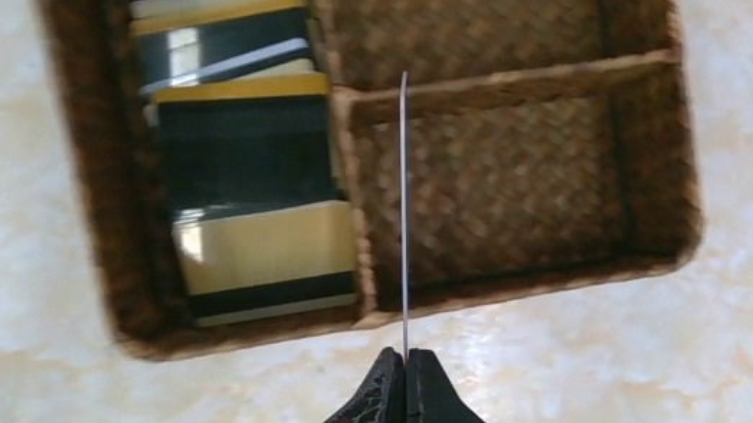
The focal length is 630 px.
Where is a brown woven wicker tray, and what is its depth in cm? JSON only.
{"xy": [521, 16], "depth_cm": 33.5}
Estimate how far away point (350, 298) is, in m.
0.332
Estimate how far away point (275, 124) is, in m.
0.314
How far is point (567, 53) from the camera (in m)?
0.339
